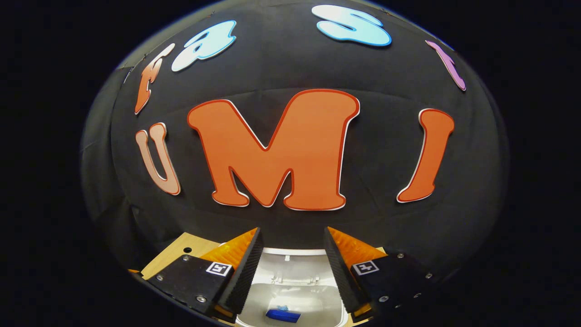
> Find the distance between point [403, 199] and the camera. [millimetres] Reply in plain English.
It's 299 mm away.
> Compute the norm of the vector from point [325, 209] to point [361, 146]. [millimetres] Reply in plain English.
Straight line: 171 mm.
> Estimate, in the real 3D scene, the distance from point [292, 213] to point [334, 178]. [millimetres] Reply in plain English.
Best guess: 141 mm.
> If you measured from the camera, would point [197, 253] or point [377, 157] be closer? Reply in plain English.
Point [377, 157] is the nearer one.
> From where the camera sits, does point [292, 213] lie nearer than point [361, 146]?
Nope
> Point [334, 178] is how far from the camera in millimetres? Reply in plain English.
Roughly 275 mm from the viewpoint.
